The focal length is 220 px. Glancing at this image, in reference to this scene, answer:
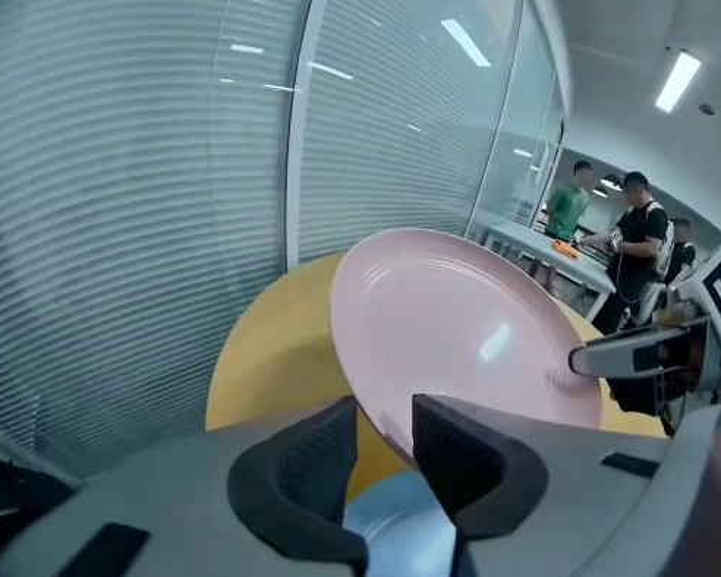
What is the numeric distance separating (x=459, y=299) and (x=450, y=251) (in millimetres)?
53

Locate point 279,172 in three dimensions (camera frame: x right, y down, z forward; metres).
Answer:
(-0.222, -0.311, 0.547)

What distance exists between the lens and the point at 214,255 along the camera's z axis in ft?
1.794

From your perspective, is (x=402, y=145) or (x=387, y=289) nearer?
(x=387, y=289)

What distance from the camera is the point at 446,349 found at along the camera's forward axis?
0.493 feet

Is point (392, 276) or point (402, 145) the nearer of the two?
point (392, 276)

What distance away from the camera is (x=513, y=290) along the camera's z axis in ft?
0.647

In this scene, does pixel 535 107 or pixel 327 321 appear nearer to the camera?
pixel 327 321

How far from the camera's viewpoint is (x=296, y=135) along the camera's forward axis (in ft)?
1.696

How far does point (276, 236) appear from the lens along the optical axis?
63.5 centimetres

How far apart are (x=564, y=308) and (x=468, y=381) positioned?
90.0cm

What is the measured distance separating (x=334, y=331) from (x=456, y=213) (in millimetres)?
1400

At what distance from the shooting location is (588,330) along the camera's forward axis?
55.5cm

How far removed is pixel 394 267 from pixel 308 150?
1.859 ft

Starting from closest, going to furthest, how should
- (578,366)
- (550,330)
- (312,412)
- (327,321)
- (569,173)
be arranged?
1. (312,412)
2. (578,366)
3. (550,330)
4. (327,321)
5. (569,173)

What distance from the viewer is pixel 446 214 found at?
1205 millimetres

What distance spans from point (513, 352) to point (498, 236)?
79.17 inches

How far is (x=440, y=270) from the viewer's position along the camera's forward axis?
195 mm

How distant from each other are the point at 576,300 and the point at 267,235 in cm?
337.6

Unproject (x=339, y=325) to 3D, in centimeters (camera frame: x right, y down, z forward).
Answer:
(-1.3, 2.2, 13.0)

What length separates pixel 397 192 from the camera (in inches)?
34.21

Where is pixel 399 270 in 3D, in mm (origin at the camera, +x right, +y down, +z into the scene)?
(32, -15, 178)

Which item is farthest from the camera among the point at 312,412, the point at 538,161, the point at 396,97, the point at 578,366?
the point at 538,161
